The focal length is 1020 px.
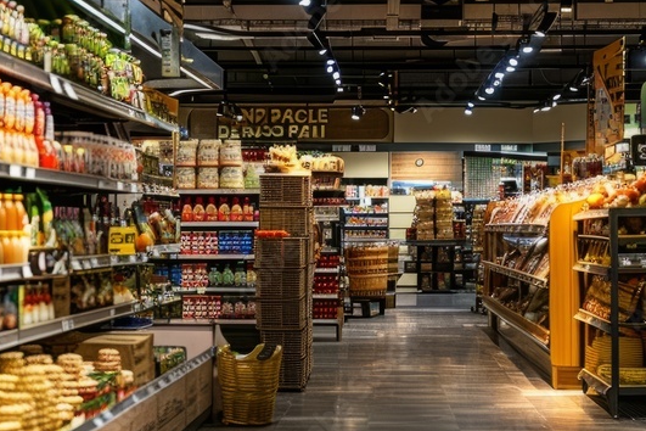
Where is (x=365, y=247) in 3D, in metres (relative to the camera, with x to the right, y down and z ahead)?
(0.79, 0.59, 18.72)

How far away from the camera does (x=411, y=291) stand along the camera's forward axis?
2469 centimetres

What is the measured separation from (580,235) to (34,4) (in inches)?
210

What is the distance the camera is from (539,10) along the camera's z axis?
13588mm

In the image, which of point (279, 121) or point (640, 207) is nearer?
point (640, 207)

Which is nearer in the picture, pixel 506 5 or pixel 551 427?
pixel 551 427

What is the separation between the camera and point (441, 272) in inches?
932

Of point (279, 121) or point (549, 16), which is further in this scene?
point (279, 121)

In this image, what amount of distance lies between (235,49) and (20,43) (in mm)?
17031

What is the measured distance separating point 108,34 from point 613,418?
15.0 ft

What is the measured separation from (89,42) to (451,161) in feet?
66.2

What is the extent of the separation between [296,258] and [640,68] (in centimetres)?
1291

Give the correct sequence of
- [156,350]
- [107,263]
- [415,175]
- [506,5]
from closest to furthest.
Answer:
[107,263]
[156,350]
[506,5]
[415,175]

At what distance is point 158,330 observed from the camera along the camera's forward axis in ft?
24.8

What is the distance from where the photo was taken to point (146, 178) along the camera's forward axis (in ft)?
22.7

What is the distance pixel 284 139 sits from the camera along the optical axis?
21.6 metres

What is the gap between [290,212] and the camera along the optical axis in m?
9.75

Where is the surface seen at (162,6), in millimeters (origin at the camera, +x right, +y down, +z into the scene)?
(-1141, -1490, 7454)

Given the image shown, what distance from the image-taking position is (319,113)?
822 inches

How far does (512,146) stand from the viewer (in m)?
25.4

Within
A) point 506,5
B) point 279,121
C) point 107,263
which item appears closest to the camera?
point 107,263

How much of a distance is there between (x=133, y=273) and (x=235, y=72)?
18519 millimetres

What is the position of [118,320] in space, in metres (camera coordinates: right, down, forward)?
(-1.36, 0.70, 6.92)
